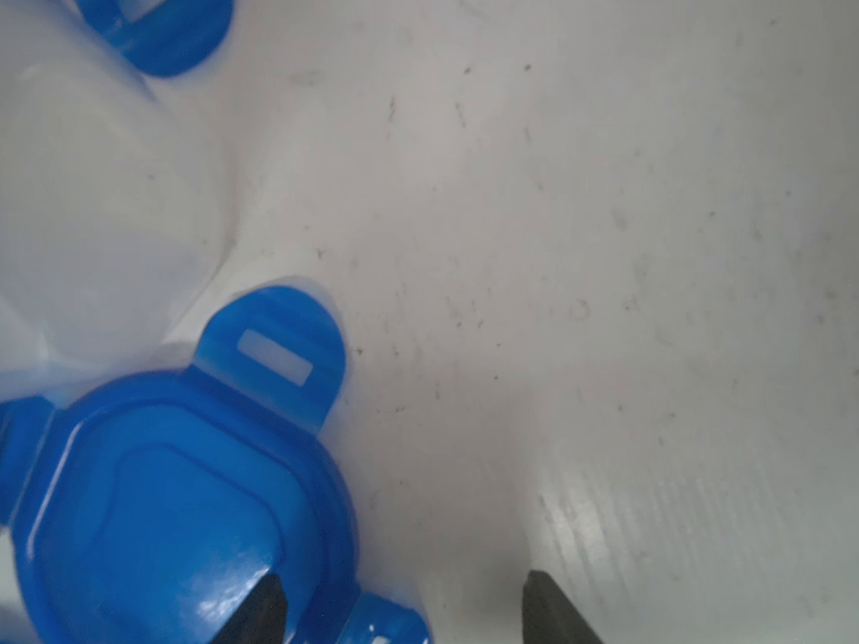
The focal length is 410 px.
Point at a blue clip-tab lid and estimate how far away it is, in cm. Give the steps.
Position in the image: (179, 522)
Edges: (20, 587), (347, 493)
Size in the image = √((347 - 20)² + (587 - 493)²) = 340 px
Actual size ≈ 8.1 cm
Distance = focal length × actual size / size in the image = 410 × 8.1 / 340 = 9.8 cm
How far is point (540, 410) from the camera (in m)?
0.094
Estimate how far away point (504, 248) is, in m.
0.092
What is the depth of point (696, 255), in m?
0.089
